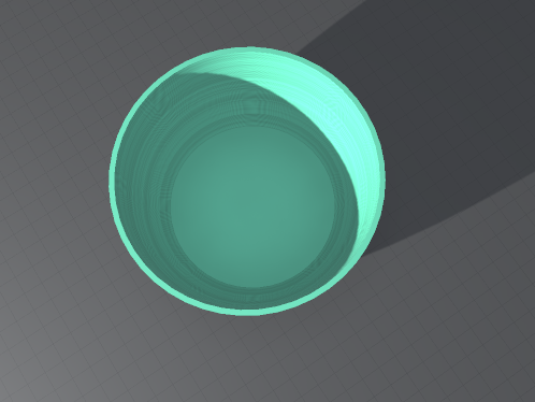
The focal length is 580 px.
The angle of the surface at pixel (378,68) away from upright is 90 deg.
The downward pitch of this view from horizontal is 78 deg.
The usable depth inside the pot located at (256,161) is 8.2 centimeters.
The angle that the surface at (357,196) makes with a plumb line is 13 deg.
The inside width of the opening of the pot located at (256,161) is 14.1 centimeters.
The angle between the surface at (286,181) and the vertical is 90 deg.
